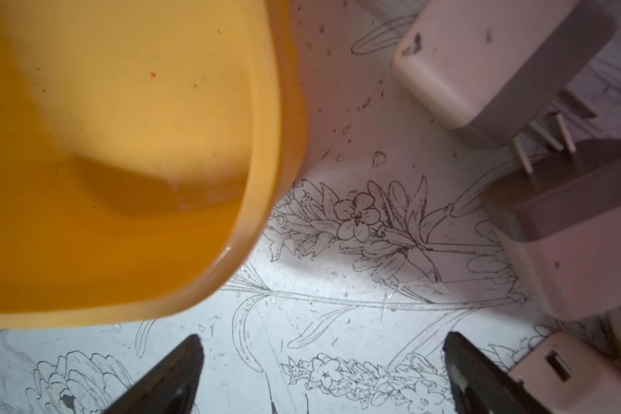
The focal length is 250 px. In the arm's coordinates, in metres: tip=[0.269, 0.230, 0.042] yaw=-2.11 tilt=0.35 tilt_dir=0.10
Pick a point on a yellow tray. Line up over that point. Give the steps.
Yellow tray: pixel (138, 113)
Spot straight below the gripper: (339, 300)
Offset right in the image ≈ -0.104 m
Offset up in the image ≈ 0.087 m
Image right, in the arm's axes = (cos(yaw), sin(yaw)) = (cos(-2.11), sin(-2.11)) = (-0.513, -0.858)
Image up, in the arm's axes = (-sin(yaw), cos(yaw)) = (0.858, -0.513)
Move = offset right × image right + offset up × image up = -0.104 × (-0.513, -0.858) + 0.087 × (0.858, -0.513) = (0.128, 0.045) m
Goal = tip + move = (0.269, 0.230) + (0.128, 0.045) = (0.397, 0.275) m
Length of the move = √(0.128² + 0.045²) = 0.136 m
Lined up before moving (within 0.02 m)? 0.136 ≥ 0.02, so no
